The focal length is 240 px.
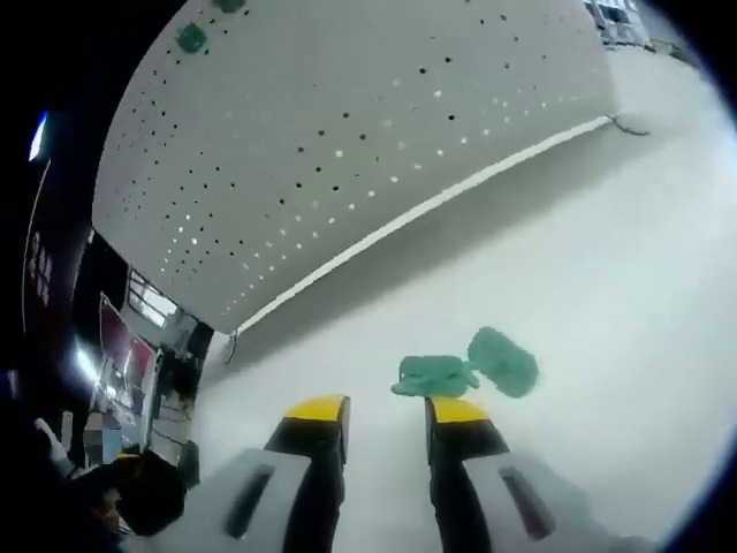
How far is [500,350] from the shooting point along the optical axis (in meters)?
0.114

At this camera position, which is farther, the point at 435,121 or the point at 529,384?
the point at 435,121

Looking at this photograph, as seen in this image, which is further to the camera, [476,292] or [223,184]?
[223,184]

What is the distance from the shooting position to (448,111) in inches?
6.70

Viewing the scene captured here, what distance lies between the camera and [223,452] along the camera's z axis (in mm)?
216

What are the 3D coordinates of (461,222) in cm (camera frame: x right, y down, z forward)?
(6.9, -5.4, 20.5)

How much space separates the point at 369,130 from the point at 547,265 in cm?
17.7

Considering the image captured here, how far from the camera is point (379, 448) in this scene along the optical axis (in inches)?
5.05

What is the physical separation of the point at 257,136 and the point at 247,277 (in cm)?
18.4

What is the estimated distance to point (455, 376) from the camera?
0.414 ft

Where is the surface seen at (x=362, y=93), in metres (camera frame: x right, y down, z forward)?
(-0.018, -0.157, 0.157)

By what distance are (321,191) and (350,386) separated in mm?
177

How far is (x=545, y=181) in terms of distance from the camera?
169 mm

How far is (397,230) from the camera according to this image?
0.255 meters

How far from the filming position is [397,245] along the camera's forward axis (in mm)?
240

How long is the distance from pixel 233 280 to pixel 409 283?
9.62 inches

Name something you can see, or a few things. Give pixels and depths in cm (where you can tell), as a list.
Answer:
- mounting plate [346,138]: 18.5 cm
- tabletop [622,288]
- green hooks [190,37]

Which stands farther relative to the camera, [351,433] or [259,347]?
[259,347]
